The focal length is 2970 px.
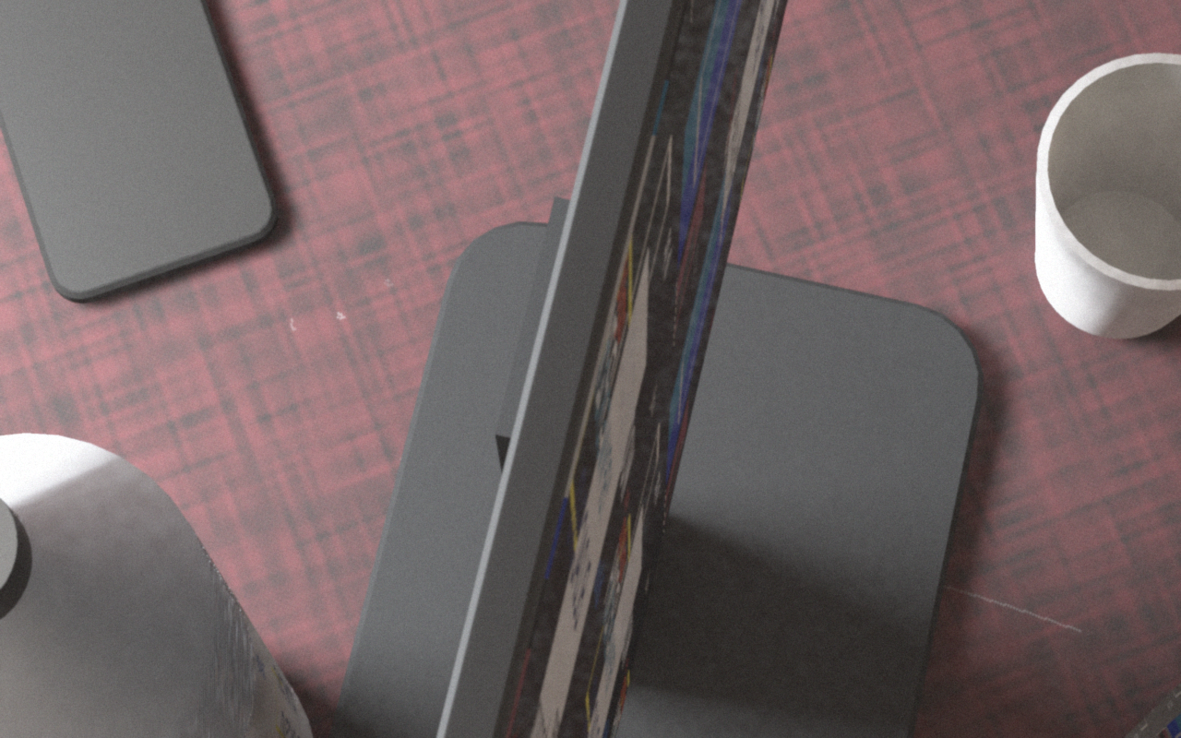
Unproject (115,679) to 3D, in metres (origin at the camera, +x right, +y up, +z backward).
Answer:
(-0.103, -0.067, -0.644)

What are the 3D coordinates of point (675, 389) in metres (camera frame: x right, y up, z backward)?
(0.018, -0.004, -0.643)

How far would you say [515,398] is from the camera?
2.083 feet

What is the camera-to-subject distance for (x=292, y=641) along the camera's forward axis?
2.970ft

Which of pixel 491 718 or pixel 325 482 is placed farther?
pixel 325 482

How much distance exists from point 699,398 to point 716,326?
2.4cm

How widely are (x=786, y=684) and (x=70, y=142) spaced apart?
0.283 metres

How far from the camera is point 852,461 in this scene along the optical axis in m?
0.909

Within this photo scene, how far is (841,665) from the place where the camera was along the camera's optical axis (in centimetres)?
89.1

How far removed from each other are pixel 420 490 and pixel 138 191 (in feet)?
0.437

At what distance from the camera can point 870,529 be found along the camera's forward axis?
903 millimetres

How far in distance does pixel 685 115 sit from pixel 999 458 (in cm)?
46.9

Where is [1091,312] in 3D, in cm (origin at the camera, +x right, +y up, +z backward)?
(15.2, 1.7, -90.0)

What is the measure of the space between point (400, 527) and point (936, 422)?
167mm

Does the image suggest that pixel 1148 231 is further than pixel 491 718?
Yes

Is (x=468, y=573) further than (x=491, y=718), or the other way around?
(x=468, y=573)

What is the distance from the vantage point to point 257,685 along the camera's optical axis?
2.462 ft

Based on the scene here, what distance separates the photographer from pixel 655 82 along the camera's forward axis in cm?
40.4

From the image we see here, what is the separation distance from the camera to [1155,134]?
0.902 metres

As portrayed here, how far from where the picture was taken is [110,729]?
649 mm

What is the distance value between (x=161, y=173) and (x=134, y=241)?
0.93 inches
